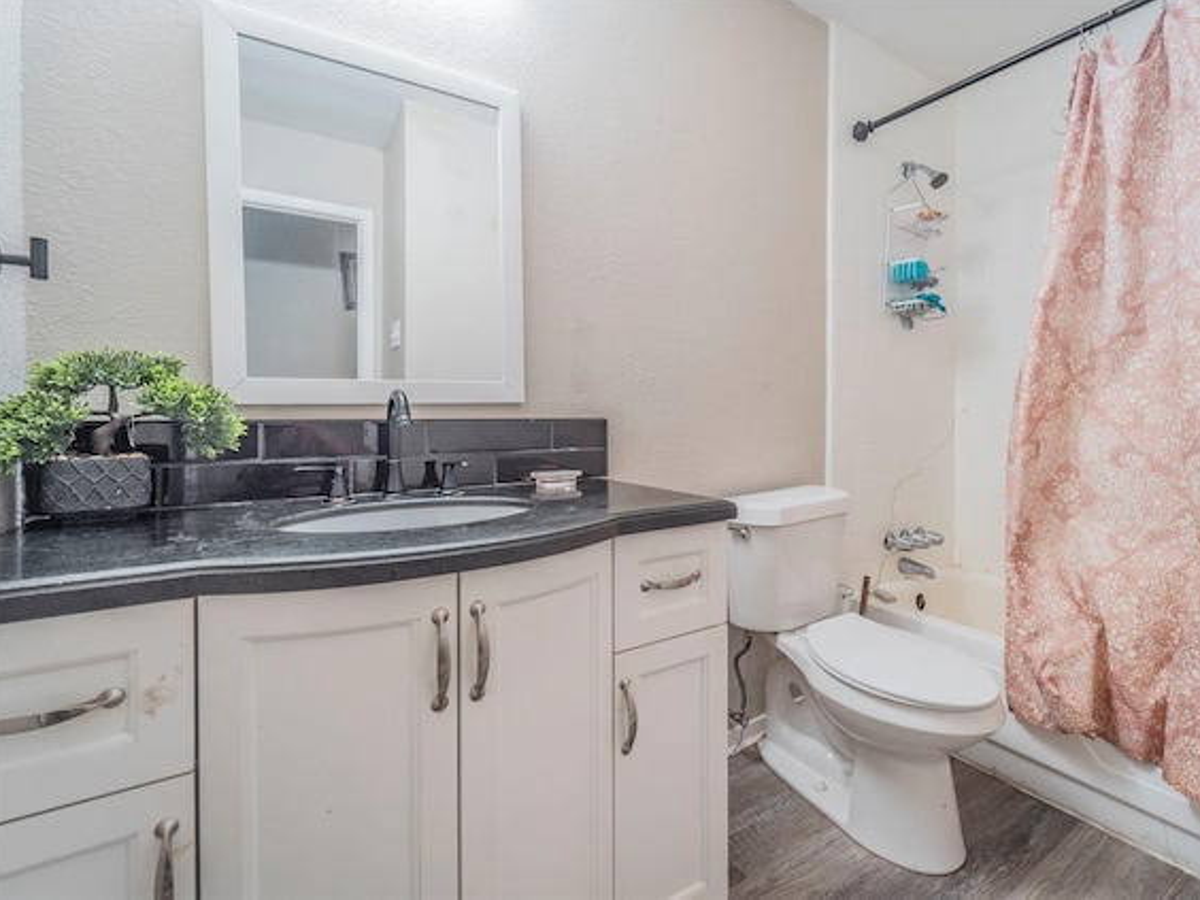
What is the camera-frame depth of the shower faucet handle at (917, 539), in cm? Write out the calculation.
Edges: (882, 544), (945, 536)
Real size across the line of sight ≈ 23.9 cm
Apparent size = √((945 - 882)² + (544 - 536)²) = 64 px
Focal length ≈ 600 px
Distance from the camera = focal length · real size / apparent size = 600 · 23.9 / 64 = 224.1 cm
